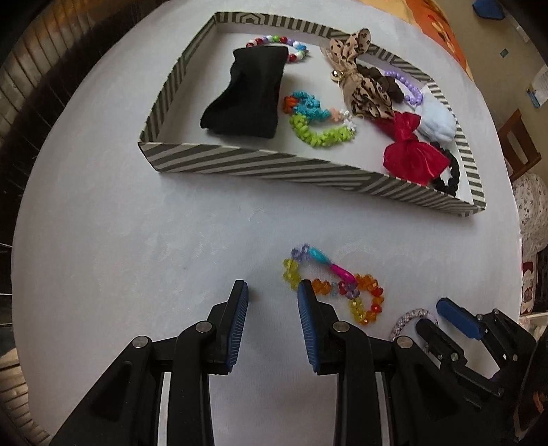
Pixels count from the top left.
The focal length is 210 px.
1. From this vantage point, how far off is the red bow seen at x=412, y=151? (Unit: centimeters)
16.1 cm
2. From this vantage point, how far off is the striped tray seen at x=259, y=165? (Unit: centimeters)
12.4 cm
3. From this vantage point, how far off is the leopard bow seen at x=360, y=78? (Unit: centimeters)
16.9 cm
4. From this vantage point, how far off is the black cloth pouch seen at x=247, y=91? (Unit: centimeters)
12.6 cm
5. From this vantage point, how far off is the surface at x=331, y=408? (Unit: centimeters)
11.4 cm
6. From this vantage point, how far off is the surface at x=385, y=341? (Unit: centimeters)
6.8 cm
